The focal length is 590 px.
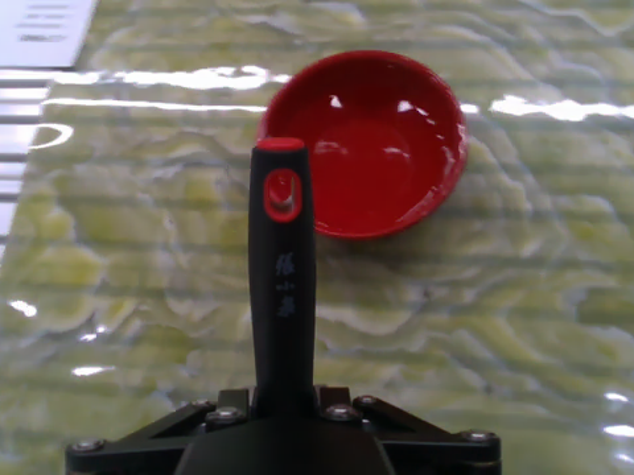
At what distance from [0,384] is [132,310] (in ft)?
0.399

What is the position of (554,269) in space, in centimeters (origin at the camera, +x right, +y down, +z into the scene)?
(18.2, 2.5, 46.8)

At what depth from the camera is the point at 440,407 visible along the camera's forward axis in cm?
44.5

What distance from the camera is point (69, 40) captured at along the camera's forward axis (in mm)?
583

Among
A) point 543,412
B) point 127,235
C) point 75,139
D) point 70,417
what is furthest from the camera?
point 75,139

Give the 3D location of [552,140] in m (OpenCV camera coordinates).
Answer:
(0.194, -0.080, 0.500)

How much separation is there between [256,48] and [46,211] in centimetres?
24.4

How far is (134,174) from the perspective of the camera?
20.87 inches

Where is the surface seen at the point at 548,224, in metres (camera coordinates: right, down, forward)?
(0.182, -0.010, 0.478)

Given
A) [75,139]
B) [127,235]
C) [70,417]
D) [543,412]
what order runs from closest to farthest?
1. [543,412]
2. [70,417]
3. [127,235]
4. [75,139]

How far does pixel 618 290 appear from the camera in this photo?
0.458m

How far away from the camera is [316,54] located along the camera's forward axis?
549 millimetres

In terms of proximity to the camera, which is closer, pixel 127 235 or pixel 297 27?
pixel 127 235

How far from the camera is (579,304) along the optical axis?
45.8 cm

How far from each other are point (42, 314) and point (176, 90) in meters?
0.233

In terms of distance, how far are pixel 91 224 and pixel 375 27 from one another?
31.3 cm

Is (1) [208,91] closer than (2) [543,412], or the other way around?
(2) [543,412]

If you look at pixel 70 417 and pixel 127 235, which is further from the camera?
pixel 127 235

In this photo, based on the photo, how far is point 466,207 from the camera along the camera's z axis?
1.607 ft

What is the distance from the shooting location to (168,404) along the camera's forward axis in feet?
1.523

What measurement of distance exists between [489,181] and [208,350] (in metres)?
0.266

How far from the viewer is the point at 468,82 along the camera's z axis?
524 millimetres

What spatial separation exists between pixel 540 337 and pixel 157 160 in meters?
0.351
